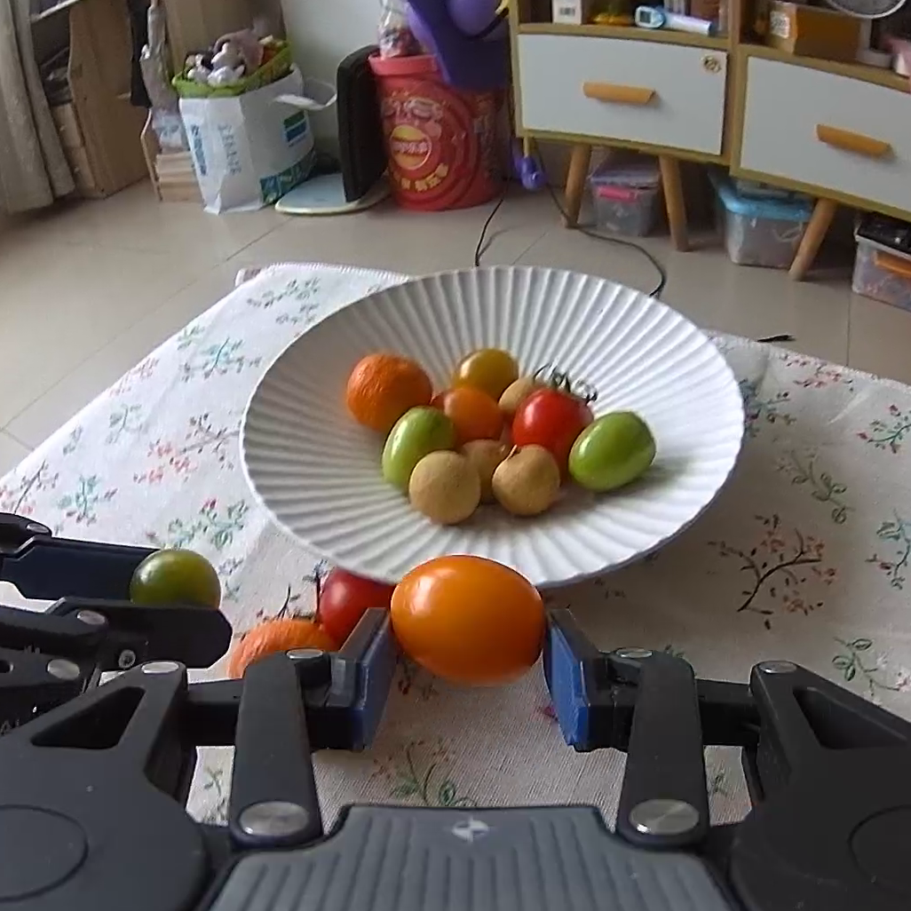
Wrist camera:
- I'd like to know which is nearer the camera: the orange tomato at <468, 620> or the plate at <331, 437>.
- The orange tomato, it seems.
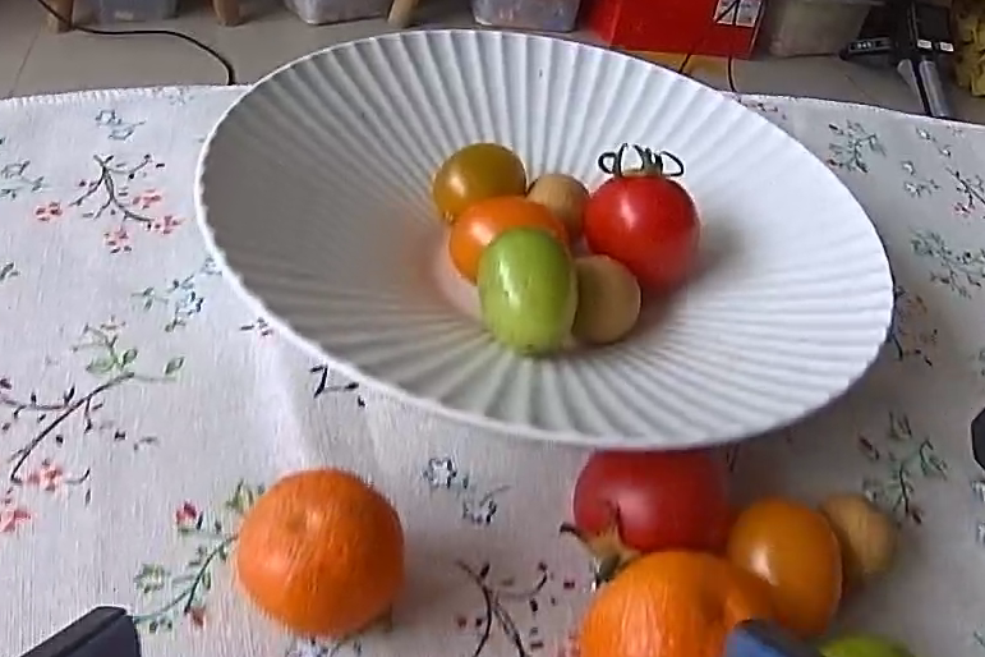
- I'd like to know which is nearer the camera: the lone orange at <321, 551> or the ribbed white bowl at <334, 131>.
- The lone orange, it seems.
